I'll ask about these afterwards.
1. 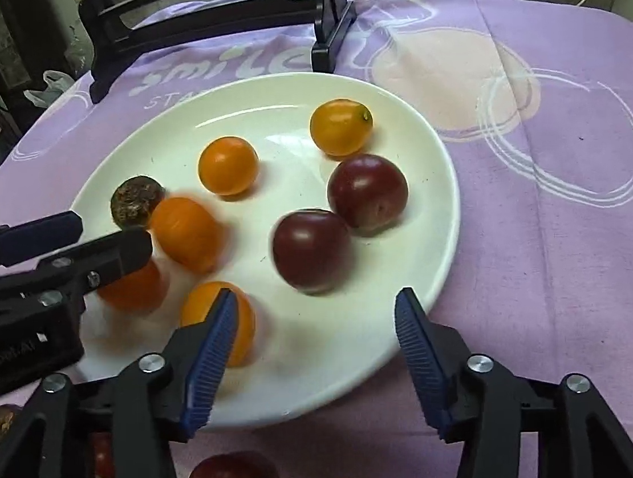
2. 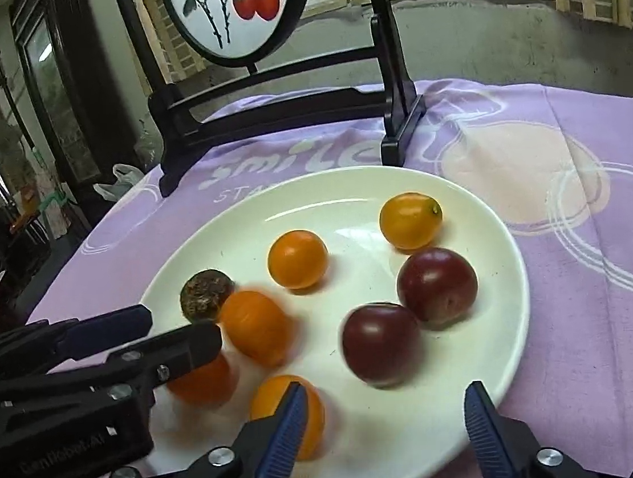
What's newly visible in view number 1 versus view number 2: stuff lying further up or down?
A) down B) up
A) down
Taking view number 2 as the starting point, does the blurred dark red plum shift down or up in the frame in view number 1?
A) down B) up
B) up
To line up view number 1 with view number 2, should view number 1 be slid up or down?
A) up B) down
B) down
